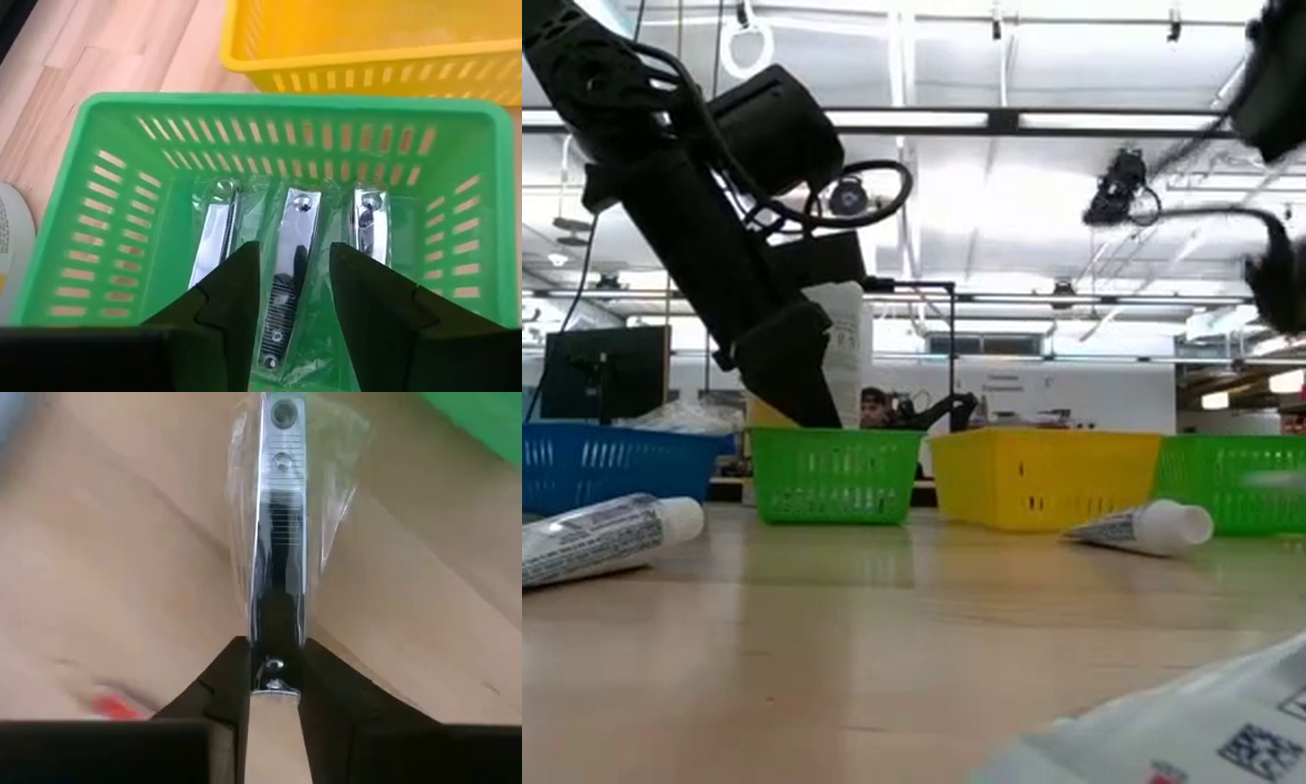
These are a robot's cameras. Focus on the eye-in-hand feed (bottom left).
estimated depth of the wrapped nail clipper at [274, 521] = 9.2 centimetres.
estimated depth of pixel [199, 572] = 12.7 centimetres.
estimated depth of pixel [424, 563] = 11.8 centimetres.
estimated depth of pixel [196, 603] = 12.9 centimetres.
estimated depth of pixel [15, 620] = 13.9 centimetres.
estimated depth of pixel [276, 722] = 13.5 centimetres.
